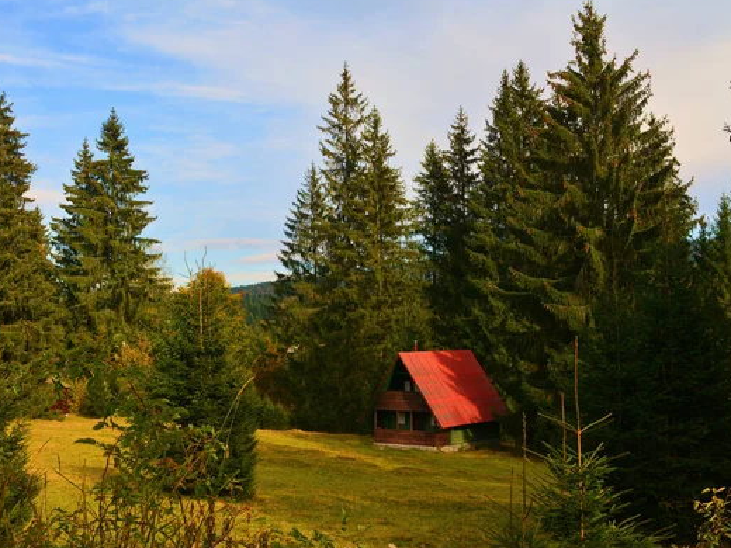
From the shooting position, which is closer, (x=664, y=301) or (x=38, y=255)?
(x=664, y=301)

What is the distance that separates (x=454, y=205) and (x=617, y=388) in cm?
2946

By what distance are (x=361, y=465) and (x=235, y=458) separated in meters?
9.33

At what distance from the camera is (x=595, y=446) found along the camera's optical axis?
11.1m

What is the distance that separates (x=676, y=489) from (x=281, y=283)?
35978 millimetres

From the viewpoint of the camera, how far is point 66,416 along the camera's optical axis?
3364cm

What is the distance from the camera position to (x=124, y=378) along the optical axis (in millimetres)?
3251

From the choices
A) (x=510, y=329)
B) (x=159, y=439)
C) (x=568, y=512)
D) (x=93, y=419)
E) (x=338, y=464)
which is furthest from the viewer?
(x=93, y=419)

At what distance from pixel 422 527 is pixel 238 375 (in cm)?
550

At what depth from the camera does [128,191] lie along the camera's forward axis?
38416mm

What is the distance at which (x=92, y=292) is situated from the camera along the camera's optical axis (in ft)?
120

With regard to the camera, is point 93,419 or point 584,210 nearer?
point 584,210

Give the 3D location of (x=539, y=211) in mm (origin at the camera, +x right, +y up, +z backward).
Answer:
(7530, 2715, -27823)

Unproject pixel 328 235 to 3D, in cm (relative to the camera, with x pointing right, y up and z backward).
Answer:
(-227, 235, -3890)

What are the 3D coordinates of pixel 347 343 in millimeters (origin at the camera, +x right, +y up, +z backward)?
(-1014, -4005, -36822)

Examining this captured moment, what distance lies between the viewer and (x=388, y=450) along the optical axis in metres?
28.7

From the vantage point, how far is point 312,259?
1602 inches

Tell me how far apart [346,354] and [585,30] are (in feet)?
67.6

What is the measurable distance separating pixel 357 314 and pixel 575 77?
1681 cm

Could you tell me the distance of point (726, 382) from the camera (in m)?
10.6

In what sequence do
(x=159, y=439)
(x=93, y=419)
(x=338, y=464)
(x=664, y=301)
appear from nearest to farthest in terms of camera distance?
(x=159, y=439)
(x=664, y=301)
(x=338, y=464)
(x=93, y=419)

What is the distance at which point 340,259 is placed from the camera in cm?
3836

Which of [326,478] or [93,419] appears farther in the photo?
[93,419]
